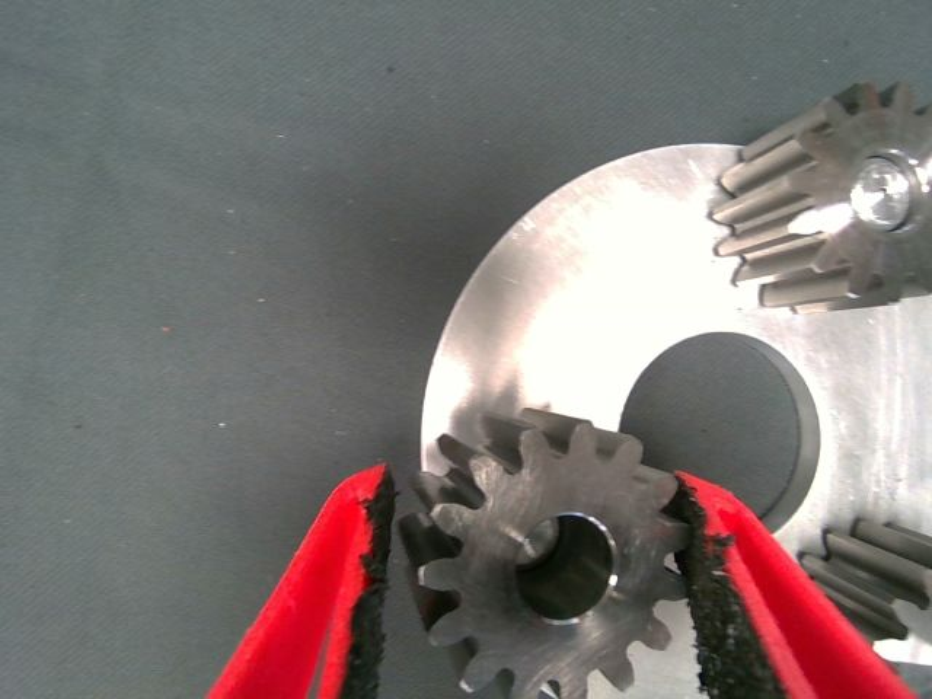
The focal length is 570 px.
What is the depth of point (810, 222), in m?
0.104
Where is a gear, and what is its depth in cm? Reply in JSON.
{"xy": [548, 538], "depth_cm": 8.9}
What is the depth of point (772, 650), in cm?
6.3
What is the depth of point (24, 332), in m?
0.116
